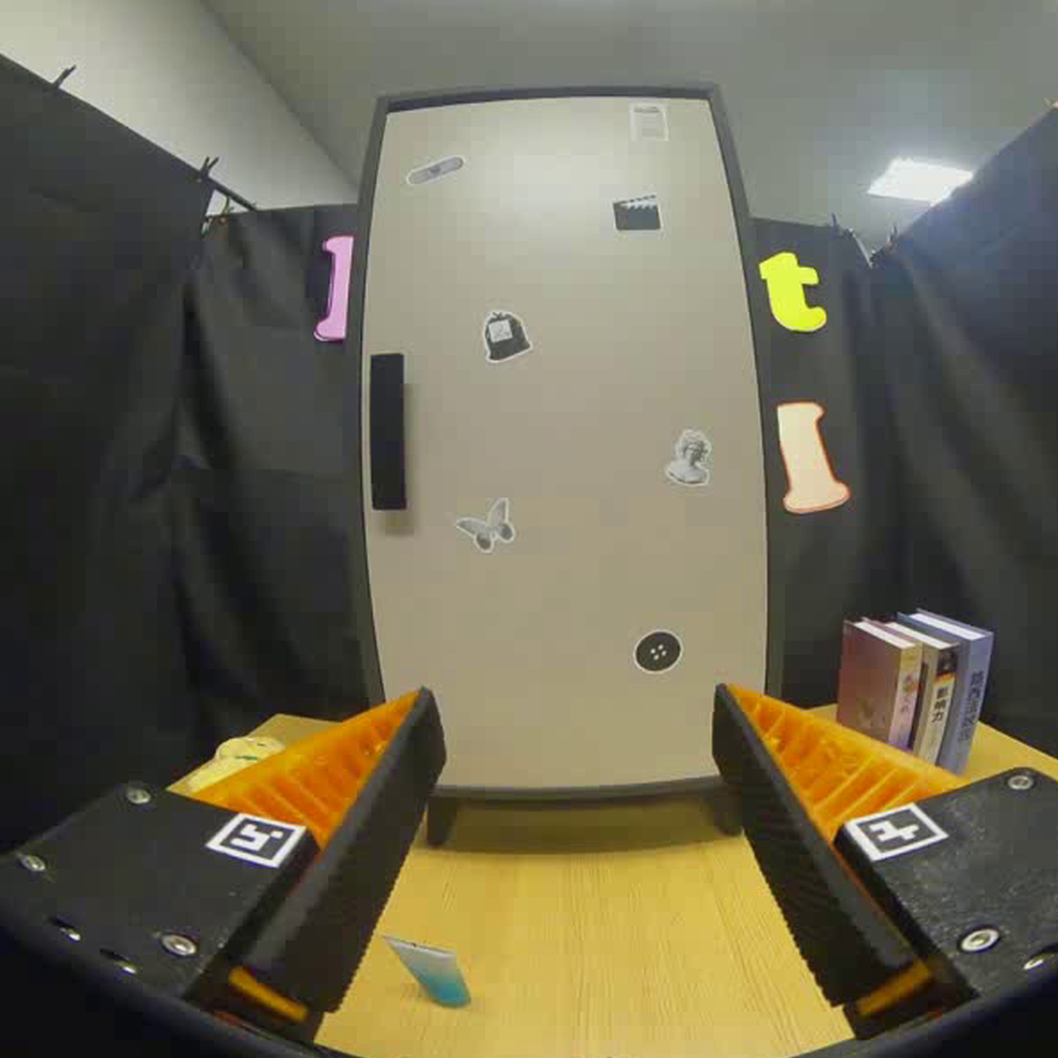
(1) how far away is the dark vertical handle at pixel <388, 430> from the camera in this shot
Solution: Roughly 45.8 cm from the viewpoint.
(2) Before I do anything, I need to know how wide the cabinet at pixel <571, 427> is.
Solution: roughly 33.6 cm
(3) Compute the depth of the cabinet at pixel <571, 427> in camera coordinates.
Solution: The cabinet at pixel <571, 427> sits about 47.5 cm away.
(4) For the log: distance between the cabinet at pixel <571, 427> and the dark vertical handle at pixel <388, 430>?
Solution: It comes to 15.1 cm.
